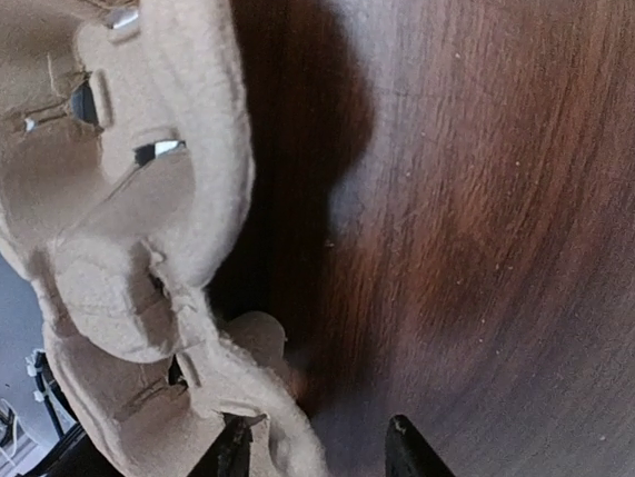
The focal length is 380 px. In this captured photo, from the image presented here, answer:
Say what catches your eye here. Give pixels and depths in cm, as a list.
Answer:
- pulp carrier [119, 192]: 9.6 cm

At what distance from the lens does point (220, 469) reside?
6.6cm

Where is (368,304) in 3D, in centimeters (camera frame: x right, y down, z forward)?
(1.5, 1.9, 10.8)

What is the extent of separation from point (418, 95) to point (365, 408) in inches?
4.09

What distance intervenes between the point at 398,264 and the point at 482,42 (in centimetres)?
6.0

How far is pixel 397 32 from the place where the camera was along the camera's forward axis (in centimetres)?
7.7

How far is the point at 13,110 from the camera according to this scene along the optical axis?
3.26 inches

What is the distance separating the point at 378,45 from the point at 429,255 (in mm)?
54

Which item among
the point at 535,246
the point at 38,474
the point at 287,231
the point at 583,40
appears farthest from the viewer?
the point at 38,474

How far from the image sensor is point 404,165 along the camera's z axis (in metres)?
0.090

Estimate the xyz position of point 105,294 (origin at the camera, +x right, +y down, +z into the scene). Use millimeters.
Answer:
(-49, 13, 77)

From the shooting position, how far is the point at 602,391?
94mm

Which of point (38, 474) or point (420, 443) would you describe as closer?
point (420, 443)

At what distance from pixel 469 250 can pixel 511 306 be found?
0.069 feet

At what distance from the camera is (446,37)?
7.4 centimetres

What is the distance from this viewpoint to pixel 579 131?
72mm

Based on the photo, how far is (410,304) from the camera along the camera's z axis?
0.104 m
